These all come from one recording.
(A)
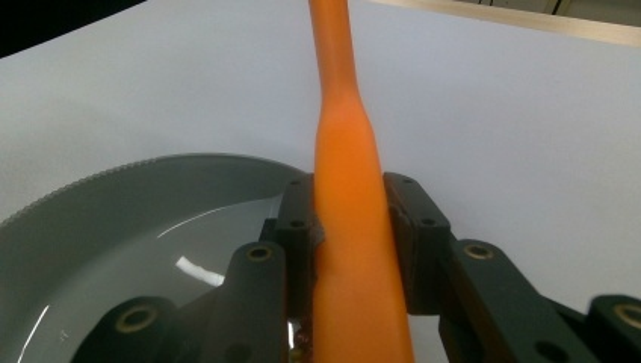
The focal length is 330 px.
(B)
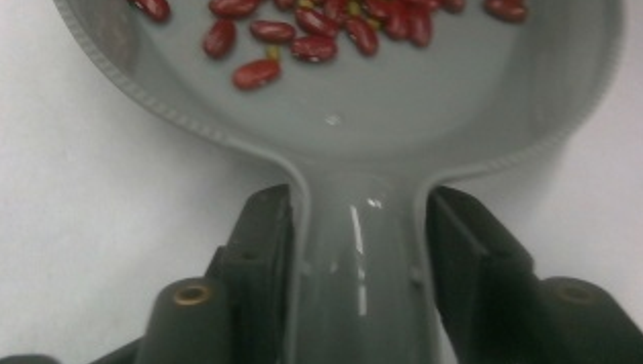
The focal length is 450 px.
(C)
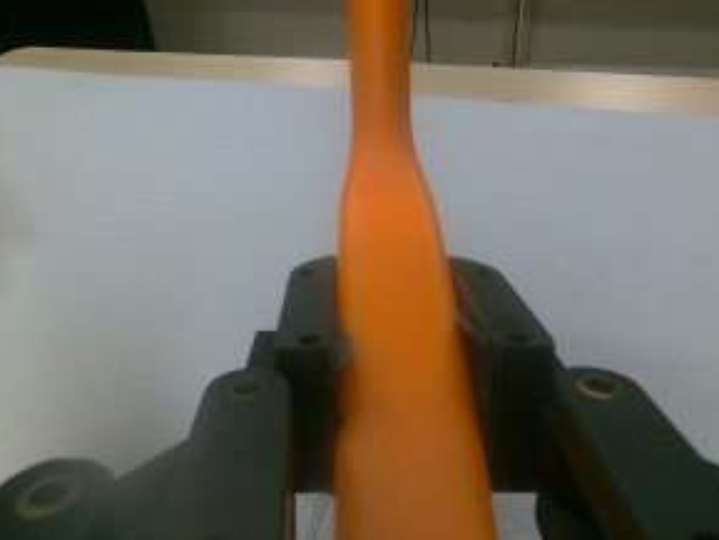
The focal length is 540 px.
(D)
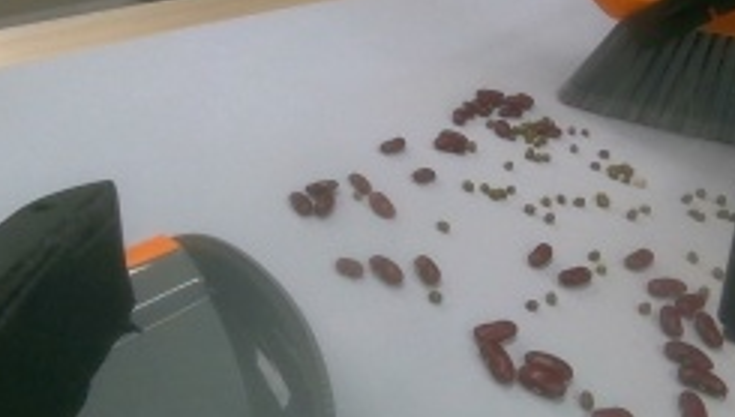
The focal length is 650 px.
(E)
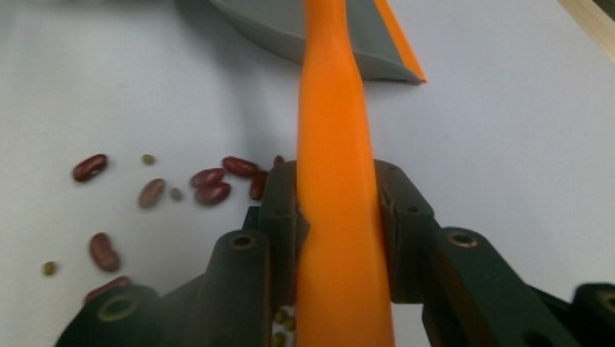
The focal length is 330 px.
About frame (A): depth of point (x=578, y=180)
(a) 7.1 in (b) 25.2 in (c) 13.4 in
a

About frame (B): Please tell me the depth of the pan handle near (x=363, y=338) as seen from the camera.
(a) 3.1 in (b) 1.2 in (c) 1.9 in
a

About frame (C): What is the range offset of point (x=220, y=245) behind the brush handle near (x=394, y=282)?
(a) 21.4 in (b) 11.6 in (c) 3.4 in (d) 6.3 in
d

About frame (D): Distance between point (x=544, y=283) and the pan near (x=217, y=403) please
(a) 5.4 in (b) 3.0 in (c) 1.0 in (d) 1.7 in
a

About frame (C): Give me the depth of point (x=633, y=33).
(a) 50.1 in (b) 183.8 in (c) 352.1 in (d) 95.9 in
a

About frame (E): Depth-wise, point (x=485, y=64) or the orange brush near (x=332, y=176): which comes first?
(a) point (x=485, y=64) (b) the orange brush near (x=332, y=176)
b

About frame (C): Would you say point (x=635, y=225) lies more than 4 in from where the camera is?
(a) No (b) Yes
b

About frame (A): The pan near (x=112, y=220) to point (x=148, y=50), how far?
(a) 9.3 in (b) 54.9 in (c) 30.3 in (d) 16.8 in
a

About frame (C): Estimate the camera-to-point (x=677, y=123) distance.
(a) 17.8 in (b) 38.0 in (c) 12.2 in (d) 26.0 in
c

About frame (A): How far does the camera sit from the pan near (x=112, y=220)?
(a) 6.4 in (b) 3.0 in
a

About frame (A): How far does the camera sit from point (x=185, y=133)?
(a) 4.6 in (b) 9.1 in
b

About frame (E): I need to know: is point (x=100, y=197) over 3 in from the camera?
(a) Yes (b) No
a

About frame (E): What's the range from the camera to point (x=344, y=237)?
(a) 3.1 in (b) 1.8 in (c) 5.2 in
a

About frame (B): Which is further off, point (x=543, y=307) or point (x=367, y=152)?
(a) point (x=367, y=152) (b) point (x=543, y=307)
a

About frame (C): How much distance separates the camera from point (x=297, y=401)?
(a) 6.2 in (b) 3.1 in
b

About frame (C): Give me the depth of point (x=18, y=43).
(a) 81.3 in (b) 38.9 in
b

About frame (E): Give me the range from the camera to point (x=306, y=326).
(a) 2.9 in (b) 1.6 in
a

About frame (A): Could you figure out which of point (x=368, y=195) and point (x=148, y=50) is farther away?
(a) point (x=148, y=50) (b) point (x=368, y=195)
a

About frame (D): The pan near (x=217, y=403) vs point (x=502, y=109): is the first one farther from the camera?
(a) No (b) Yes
a

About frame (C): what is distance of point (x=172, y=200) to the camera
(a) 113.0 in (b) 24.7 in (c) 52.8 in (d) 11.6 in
d

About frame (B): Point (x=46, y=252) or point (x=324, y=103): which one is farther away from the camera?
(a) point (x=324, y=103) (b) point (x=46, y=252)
a

